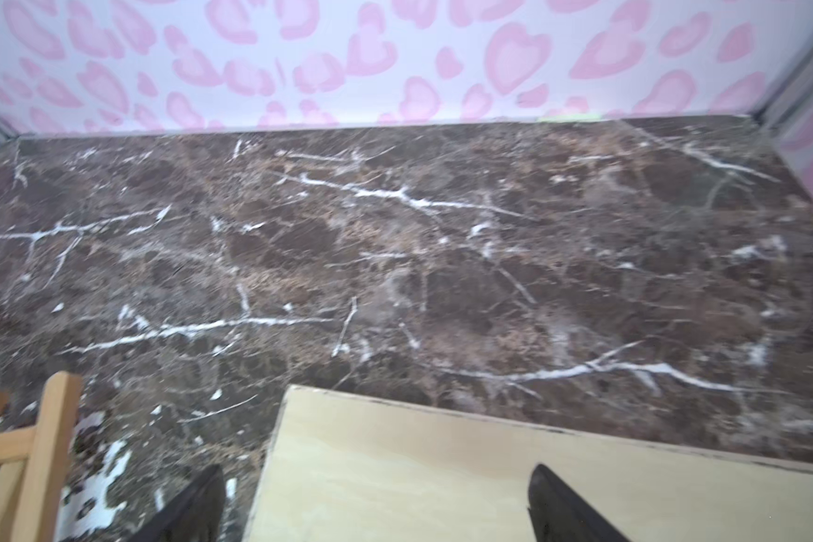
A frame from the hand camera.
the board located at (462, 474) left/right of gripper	Right
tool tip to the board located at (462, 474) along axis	0.068 meters
